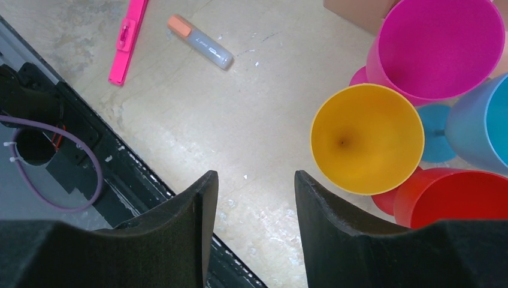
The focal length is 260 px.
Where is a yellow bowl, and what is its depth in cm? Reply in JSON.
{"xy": [367, 138], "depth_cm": 27.3}
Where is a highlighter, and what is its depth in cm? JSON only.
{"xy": [184, 29], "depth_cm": 38.3}
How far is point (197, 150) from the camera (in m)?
0.398
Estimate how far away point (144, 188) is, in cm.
41.1
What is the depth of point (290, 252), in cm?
37.0
